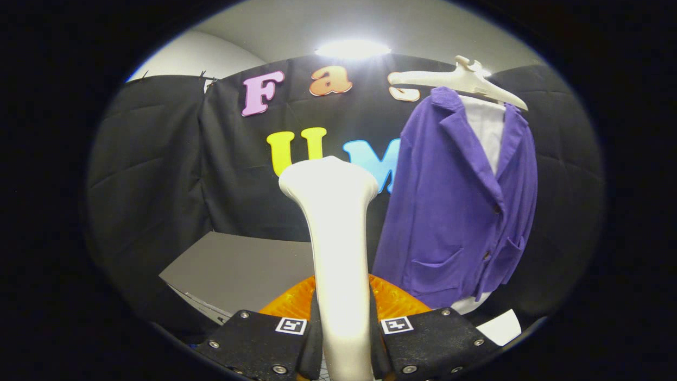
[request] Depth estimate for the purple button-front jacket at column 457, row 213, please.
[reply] Around 28.9 centimeters.
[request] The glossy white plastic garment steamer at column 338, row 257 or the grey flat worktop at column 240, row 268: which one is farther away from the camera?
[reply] The grey flat worktop.
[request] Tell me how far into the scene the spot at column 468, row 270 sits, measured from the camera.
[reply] Around 29.1 centimeters.
